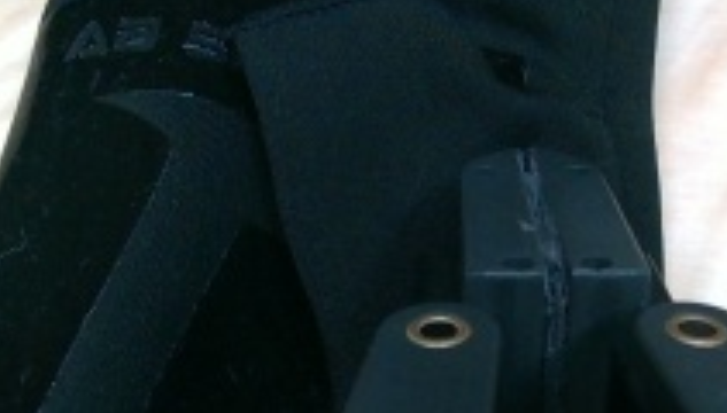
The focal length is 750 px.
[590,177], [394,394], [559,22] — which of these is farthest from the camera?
[559,22]

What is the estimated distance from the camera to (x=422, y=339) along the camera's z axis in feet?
0.247

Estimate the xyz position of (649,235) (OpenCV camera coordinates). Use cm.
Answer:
(4.4, 0.4, 10.9)

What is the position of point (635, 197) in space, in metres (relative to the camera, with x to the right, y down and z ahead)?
(0.041, -0.001, 0.109)

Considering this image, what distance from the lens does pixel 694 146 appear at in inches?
4.68

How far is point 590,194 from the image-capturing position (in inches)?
3.75

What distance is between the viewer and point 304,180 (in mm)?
107

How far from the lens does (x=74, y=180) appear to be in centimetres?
10.6

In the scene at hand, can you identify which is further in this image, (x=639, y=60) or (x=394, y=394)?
(x=639, y=60)

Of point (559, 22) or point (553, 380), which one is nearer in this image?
point (553, 380)

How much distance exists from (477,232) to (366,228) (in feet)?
0.067

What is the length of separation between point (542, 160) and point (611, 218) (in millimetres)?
20

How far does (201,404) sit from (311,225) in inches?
1.06

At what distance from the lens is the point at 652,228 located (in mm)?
109

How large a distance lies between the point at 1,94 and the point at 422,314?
0.083 m

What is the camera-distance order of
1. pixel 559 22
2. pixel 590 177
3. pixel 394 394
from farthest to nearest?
pixel 559 22, pixel 590 177, pixel 394 394

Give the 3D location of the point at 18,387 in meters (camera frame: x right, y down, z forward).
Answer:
(-0.040, 0.022, 0.095)

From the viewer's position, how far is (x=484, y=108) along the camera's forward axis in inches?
4.50

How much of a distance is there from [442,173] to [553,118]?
0.063 feet

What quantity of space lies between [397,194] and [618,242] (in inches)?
1.36

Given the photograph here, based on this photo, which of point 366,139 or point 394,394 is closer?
point 394,394

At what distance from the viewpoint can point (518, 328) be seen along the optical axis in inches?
3.24

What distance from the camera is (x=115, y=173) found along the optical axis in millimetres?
106
